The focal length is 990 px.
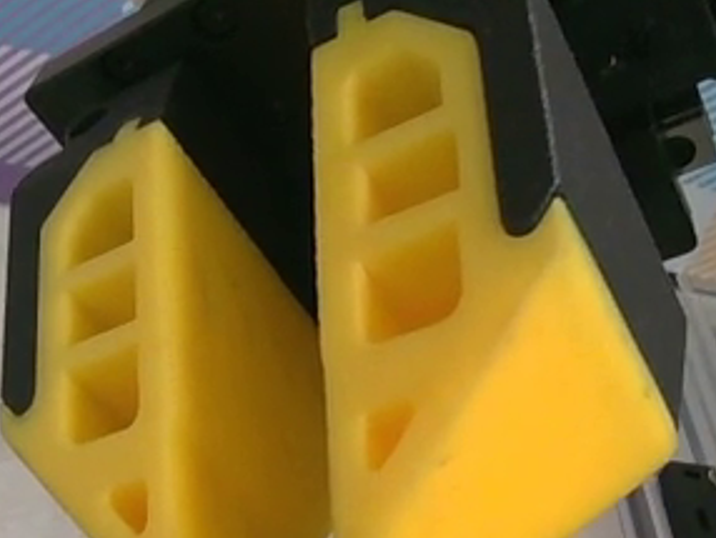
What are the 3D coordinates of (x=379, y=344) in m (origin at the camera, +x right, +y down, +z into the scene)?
(0.002, 0.007, 0.089)

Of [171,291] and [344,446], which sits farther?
[171,291]

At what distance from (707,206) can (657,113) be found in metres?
0.621

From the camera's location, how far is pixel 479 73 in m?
0.098

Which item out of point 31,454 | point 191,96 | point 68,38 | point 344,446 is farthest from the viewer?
point 68,38

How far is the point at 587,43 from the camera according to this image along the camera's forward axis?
0.450 feet

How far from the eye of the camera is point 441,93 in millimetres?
102

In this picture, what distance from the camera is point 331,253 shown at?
9.7 cm

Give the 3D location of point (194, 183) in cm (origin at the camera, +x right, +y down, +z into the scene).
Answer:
(-2.0, -1.0, 12.3)

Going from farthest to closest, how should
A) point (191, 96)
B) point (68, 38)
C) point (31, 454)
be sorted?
point (68, 38) > point (191, 96) > point (31, 454)

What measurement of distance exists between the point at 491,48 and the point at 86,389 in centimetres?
5.7

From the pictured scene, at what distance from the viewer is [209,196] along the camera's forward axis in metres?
0.125

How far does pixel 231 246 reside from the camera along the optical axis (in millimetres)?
126

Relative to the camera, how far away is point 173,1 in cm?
13.7

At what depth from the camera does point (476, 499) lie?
0.277 ft

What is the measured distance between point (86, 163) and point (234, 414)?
0.127ft

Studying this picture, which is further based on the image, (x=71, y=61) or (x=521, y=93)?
(x=71, y=61)

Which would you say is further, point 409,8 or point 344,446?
point 409,8

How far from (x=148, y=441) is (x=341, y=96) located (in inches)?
1.62

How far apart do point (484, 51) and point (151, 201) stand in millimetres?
42

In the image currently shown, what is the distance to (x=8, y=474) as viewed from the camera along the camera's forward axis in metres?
0.478

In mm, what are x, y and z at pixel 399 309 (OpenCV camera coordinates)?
(4, 4, 97)

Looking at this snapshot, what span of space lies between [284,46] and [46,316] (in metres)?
0.050
